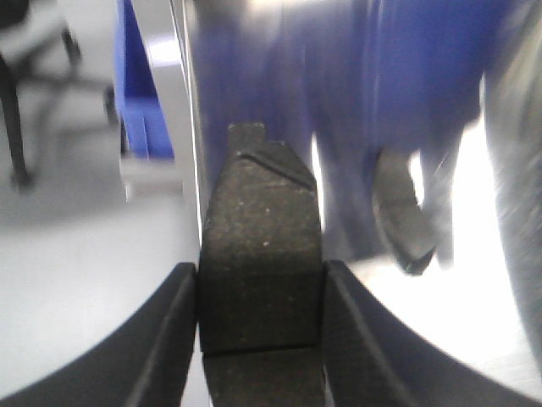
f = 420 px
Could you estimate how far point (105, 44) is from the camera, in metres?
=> 1.595 metres
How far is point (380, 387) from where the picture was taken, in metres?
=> 0.072 metres
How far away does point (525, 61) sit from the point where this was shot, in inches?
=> 17.8 inches
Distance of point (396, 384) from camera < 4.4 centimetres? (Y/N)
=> N
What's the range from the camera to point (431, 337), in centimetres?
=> 28.9 centimetres
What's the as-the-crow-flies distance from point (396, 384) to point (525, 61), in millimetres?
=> 492 millimetres
